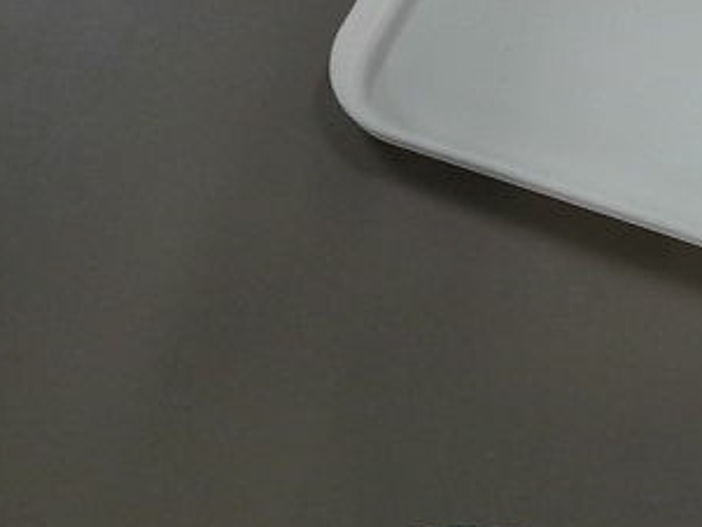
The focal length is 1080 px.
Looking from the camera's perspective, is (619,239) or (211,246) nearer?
(619,239)

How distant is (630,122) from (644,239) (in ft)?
0.134

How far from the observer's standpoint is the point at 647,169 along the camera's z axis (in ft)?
1.084

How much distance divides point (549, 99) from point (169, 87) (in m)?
0.136

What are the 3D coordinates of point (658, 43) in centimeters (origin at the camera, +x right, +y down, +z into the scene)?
(10.2, -7.3, 34.7)

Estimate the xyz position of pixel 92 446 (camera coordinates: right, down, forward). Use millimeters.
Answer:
(-76, 54, 338)

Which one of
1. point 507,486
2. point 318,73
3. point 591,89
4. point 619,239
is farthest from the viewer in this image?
point 318,73

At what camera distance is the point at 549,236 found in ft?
1.083

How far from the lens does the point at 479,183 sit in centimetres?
34.3

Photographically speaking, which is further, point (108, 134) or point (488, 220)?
point (108, 134)

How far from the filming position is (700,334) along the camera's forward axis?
307mm

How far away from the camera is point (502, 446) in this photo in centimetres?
30.8

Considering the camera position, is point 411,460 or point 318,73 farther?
point 318,73

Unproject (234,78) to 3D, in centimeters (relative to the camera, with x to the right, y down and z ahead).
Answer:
(-4.1, -6.6, 38.2)

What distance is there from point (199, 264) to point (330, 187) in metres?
0.048

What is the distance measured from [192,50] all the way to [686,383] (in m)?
0.208

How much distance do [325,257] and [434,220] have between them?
3.7 centimetres

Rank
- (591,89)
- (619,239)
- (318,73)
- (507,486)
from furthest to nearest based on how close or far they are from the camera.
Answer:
(318,73), (591,89), (619,239), (507,486)

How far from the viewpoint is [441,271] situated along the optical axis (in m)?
0.334

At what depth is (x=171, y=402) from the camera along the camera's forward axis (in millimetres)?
338

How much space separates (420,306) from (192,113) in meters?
0.112

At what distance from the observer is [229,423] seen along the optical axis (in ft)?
1.084

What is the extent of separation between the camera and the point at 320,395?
1.074 feet
